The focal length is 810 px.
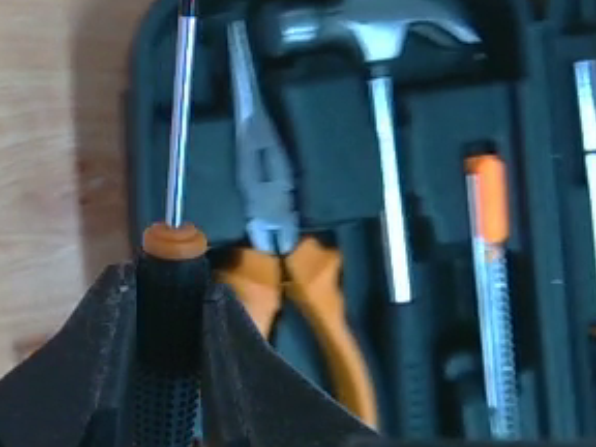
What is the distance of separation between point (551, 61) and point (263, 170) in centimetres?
11.4

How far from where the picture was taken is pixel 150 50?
235 mm

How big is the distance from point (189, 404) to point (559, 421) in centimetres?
20.2

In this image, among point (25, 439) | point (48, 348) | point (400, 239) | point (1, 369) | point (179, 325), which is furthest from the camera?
point (400, 239)

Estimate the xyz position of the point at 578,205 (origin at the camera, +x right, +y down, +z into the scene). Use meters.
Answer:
(0.101, -0.007, 0.312)

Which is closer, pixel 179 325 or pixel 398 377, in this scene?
pixel 179 325

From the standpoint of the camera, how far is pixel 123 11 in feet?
0.834

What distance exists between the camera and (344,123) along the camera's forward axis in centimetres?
26.3

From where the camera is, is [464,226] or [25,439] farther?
[464,226]

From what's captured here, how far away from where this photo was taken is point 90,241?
0.836 ft

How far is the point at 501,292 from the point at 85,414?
23.6cm

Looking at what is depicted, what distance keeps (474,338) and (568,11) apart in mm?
127

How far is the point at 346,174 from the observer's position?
265 mm

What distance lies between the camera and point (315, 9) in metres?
0.259

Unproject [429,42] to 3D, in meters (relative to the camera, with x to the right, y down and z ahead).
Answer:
(0.044, -0.062, 0.283)

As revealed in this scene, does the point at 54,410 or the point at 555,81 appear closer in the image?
the point at 54,410

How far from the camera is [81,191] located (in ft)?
0.828

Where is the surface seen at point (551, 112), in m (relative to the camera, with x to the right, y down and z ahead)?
(0.088, -0.039, 0.298)

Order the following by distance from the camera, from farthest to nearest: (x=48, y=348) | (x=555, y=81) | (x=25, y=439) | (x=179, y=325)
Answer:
(x=555, y=81)
(x=179, y=325)
(x=48, y=348)
(x=25, y=439)

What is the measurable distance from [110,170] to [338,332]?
0.090 metres

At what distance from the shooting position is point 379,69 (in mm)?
273

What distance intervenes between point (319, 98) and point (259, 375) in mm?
172

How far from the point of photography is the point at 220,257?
252mm
